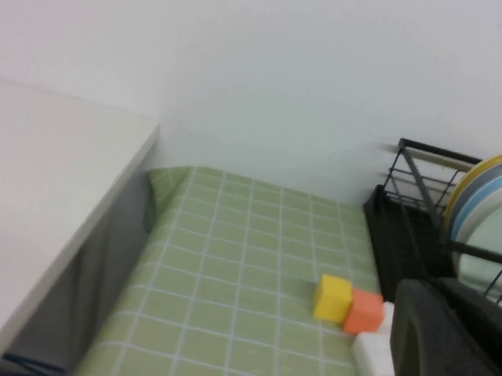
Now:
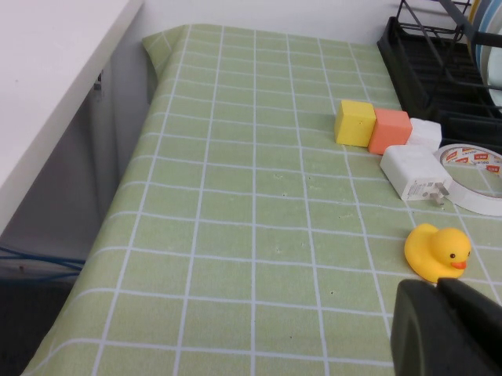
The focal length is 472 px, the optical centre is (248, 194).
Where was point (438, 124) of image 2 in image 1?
hidden
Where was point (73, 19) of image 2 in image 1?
[89, 160]
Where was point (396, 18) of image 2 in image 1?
[383, 187]
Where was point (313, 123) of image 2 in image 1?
[294, 290]
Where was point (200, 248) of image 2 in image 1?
out of view
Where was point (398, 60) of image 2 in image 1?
[380, 231]
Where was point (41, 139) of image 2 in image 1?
[34, 292]
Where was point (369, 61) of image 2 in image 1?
[354, 225]
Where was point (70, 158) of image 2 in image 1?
hidden
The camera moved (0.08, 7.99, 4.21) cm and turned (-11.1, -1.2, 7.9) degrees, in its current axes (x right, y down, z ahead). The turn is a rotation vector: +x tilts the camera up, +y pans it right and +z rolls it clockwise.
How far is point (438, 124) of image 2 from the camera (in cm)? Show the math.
Match in image 1: hidden, so can't triangulate
Estimated depth ~ 52.7 cm
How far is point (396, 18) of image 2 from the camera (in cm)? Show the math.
Match in image 1: (383, 187)
Lens distortion: small
Without the rotation = (383, 187) rotated by (11.1, 1.2, -7.9) degrees = (389, 74)
Shift in y = 74 - 18 = 56 px
Pixels from centre = 74 - 194 = -120 px
Depth = (focal length * move down - pixels from centre * move ahead) / shift = (472 * 7.99 - (-120) * 4.21) / 56 = (3771.28 - (-505.2)) / 56 = 4276.48 / 56 = 76.4 cm
